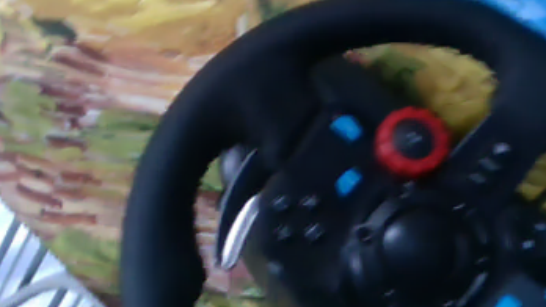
The z-distance from the camera to the spot at pixel x=305, y=58 is 13.0 inches.
Measured from the camera, the closer of the spot at pixel x=402, y=296 and the spot at pixel x=496, y=0 is the spot at pixel x=402, y=296.
The estimated depth of the spot at pixel x=195, y=38 from the camera is 23.2 inches.
The camera sees the spot at pixel x=361, y=155 at a depth of 12.7 inches.
The distance between the lens and the spot at pixel x=248, y=132 is 12.8 inches.
